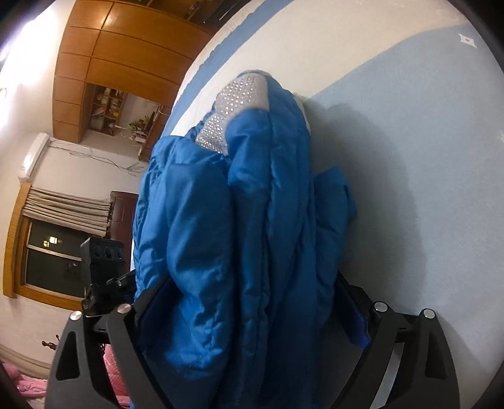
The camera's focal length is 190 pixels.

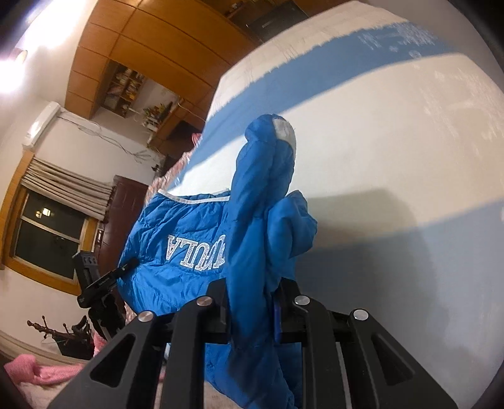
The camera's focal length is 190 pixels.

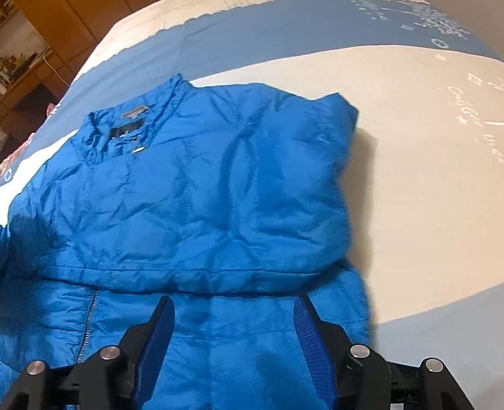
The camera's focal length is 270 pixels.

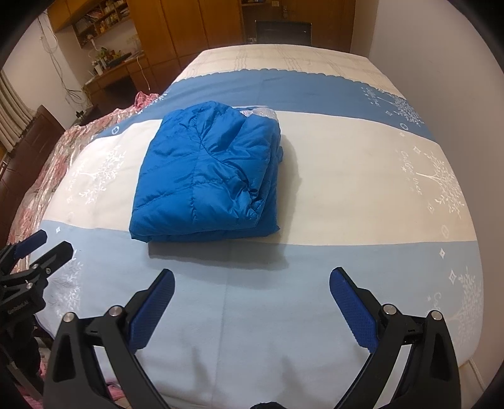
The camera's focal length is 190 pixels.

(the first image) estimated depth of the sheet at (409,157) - 7.4 cm
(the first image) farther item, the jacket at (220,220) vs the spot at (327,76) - The spot at (327,76)
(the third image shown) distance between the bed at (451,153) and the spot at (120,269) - 32.9 cm
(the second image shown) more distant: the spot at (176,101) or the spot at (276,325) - The spot at (176,101)
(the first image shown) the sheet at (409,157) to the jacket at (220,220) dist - 10.3 cm
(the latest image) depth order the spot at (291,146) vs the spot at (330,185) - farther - The spot at (291,146)
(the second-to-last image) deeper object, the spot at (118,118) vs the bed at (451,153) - The spot at (118,118)
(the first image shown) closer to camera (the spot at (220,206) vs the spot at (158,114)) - The spot at (220,206)
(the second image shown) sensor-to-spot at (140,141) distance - 246.9 cm
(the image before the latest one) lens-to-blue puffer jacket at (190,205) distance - 22.2 cm
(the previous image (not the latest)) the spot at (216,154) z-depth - 24.1 cm
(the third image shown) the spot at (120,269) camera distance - 20.6 cm
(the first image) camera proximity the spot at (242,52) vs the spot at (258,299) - The spot at (258,299)
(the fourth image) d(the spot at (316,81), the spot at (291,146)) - 35.6 cm
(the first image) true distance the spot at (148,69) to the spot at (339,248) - 237.5 cm
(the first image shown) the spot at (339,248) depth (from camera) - 8.9 cm
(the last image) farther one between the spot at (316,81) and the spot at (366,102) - The spot at (316,81)
